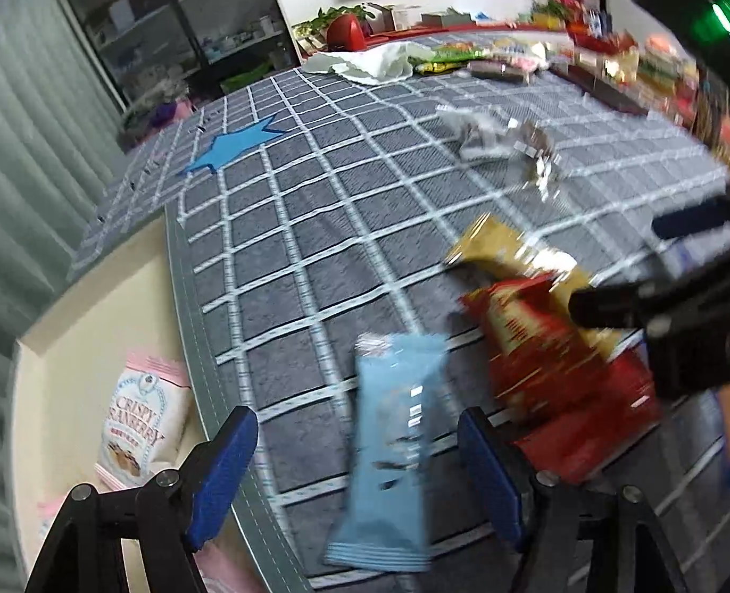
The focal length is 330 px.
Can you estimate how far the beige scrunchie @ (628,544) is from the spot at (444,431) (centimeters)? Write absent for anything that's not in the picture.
absent
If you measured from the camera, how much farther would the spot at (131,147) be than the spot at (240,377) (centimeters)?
96.1 centimetres.
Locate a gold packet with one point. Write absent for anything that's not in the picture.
(519,257)
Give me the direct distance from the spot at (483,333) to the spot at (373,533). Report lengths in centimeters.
9.5 centimetres.
